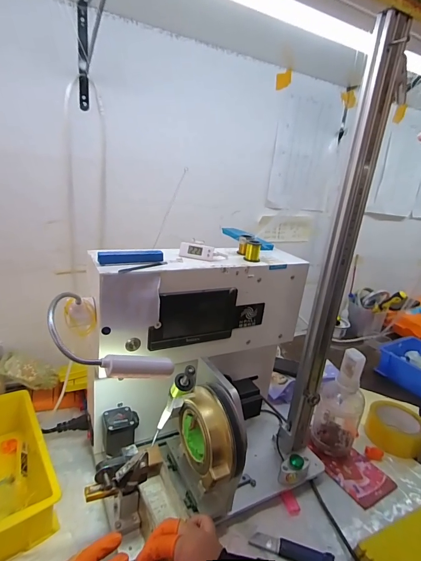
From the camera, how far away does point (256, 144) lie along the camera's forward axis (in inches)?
31.20

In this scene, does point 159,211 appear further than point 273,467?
Yes

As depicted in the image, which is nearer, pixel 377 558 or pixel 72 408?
pixel 377 558

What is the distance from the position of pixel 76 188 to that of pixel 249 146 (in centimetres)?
40.3

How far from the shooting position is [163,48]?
2.096ft

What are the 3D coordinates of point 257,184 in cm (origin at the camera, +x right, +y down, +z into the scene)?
(11.6, -23.7, 82.3)

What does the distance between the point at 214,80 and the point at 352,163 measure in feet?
1.366

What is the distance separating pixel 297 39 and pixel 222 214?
1.327 ft

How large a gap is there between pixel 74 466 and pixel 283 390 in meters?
0.429

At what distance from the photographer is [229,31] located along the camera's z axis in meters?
0.664

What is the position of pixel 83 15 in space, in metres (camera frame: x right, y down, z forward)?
(-0.211, -0.439, 0.554)

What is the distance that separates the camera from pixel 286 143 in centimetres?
82.0

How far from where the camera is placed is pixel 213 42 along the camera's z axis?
66.7 centimetres

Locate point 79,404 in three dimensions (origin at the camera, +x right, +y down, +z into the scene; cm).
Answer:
(-26.4, 24.9, 67.4)

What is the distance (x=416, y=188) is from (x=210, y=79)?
30.85 inches

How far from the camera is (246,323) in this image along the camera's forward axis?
54.6cm

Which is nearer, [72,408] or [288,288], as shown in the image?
[288,288]

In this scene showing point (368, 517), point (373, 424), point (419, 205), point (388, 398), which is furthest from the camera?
point (419, 205)

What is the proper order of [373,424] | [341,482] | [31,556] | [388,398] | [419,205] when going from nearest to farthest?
[31,556]
[341,482]
[373,424]
[388,398]
[419,205]

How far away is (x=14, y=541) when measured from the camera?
0.407 meters

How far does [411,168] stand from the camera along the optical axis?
104.3 centimetres

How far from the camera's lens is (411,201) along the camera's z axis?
3.621 feet

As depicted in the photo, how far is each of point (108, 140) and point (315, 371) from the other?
0.563 meters
